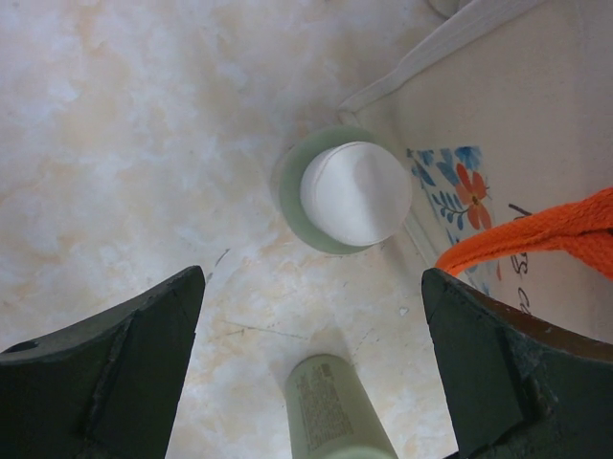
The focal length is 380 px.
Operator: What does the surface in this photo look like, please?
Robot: It is a pale cream and beige surface with a mottled, marble-like pattern.
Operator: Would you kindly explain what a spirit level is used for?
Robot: A spirit level is used to check whether a surface is perfectly horizontal or vertical.
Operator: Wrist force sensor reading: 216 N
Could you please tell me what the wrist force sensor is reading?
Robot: 216 N
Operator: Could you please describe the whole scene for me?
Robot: Two black gripper fingers reach in over a pale, marbled surface, where there is a round, light green container with a white top and another light green container near the bottom edge. On the right is some off-white material with a blue and orange floral design. A strip of bright orange fabric hangs in front of it.
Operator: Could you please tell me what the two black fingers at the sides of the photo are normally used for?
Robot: Gripping and holding objects
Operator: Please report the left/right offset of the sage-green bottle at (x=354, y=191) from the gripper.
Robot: 0.7 in to the right
